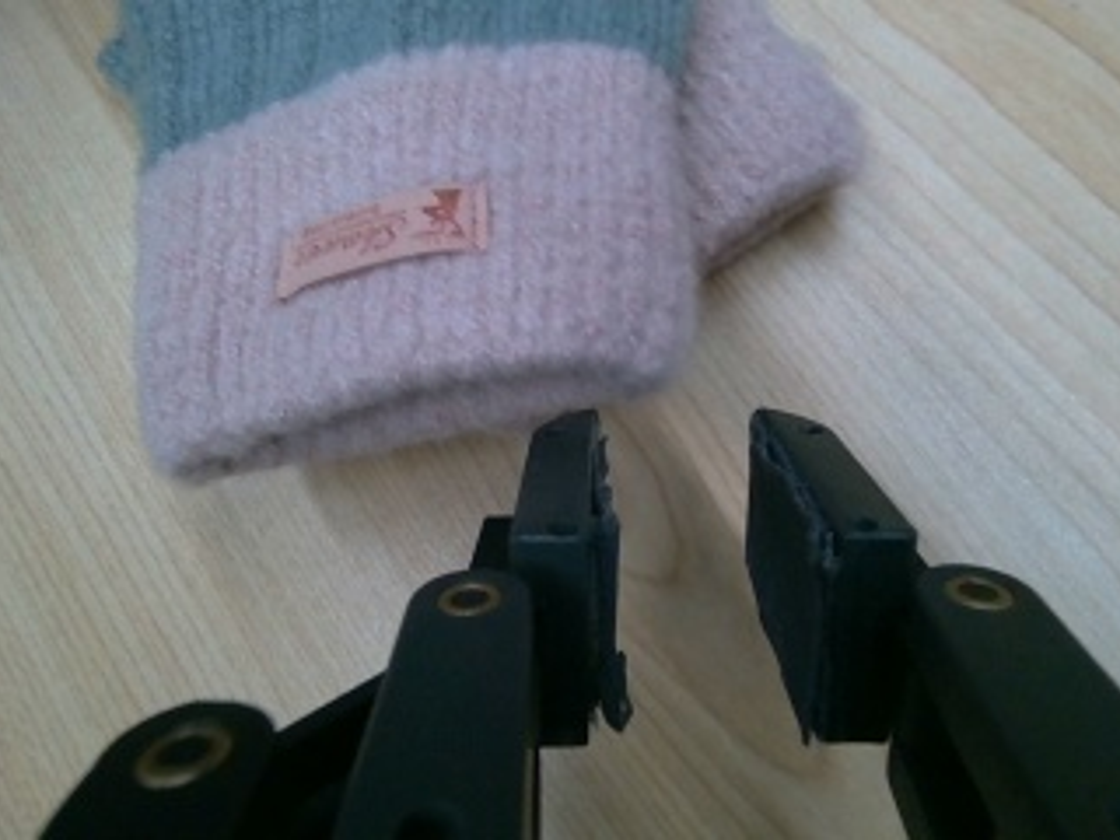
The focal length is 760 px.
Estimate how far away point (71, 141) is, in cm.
15.0
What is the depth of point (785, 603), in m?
0.083
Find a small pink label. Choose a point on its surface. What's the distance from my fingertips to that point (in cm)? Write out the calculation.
Where the fingertips would meet: at (671, 464), depth ≈ 11.2 cm
Small pink label: at (418, 222), depth ≈ 10.4 cm
Forward = object depth - fingertip depth = 10.4 - 11.2 = -0.8 cm
Right of the fingertips ≈ -3.5 cm
Down from the fingertips ≈ -3.4 cm
Distance = √(forward² + right² + down²) = √((-0.8)² + (-3.5)² + (-3.4)²) = 4.9 cm
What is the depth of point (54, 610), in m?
0.130
